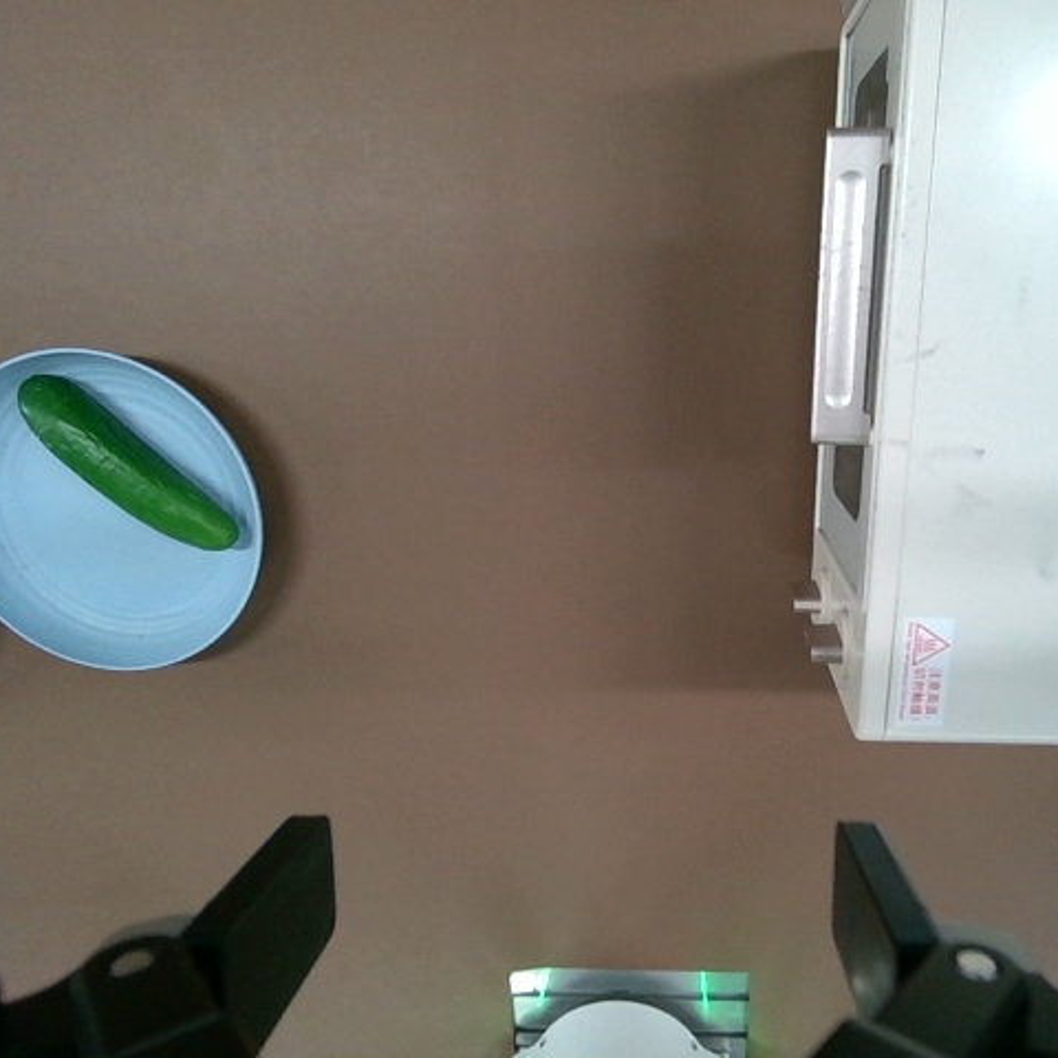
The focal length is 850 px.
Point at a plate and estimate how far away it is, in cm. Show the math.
Position in the image: (87, 583)
Edge pixels: (100, 351), (100, 666)
Span in the image = 666 - 351 = 315 px
Real span ~ 22.6 cm
Depth = focal length * real span / span in the image = 850 * 22.6 / 315 = 61.0 cm
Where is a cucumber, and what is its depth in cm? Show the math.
Position in the image: (73, 424)
Edge pixels: (23, 381), (218, 551)
Span in the image = sqrt((218 - 23)**2 + (551 - 381)**2) = 259 px
Real span ~ 16.2 cm
Depth = focal length * real span / span in the image = 850 * 16.2 / 259 = 53.2 cm
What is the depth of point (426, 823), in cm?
66.5
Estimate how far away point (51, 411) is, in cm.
54.4
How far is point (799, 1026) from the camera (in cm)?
71.0
